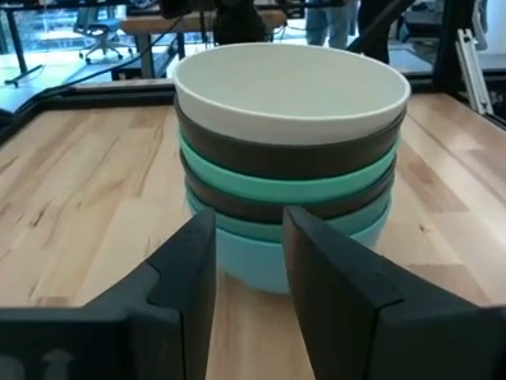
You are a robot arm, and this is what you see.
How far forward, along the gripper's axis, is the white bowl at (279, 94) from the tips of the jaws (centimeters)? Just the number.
22.6

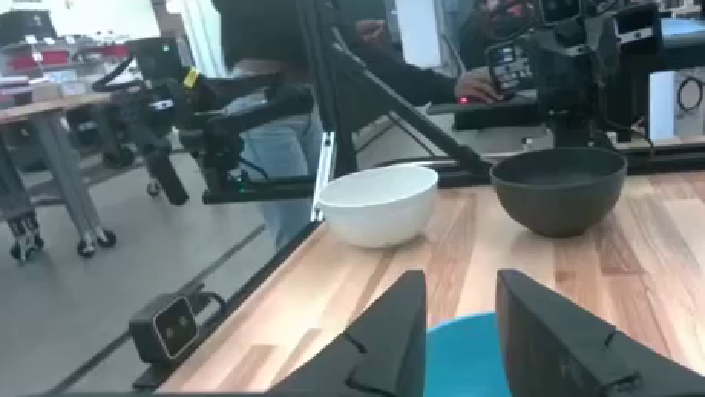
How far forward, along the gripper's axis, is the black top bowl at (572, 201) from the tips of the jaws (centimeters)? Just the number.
37.8

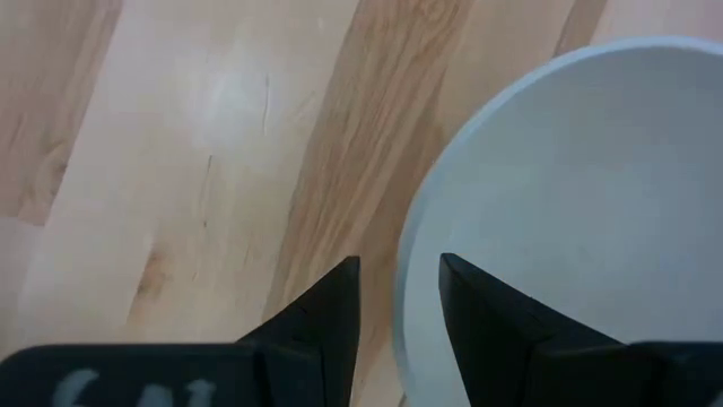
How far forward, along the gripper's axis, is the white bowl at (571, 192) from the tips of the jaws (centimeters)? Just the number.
6.0

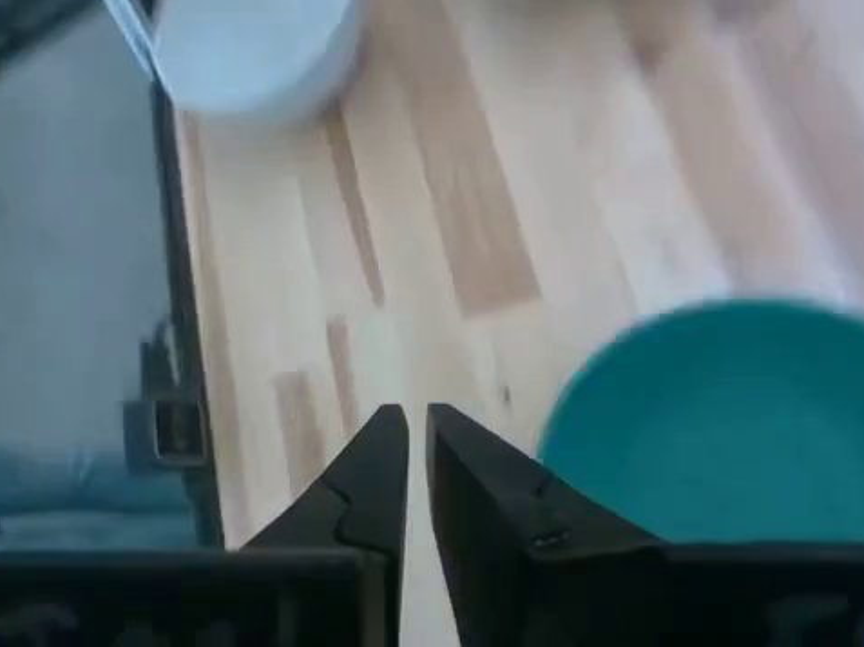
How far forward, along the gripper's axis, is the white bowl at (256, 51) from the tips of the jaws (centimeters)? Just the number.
39.9

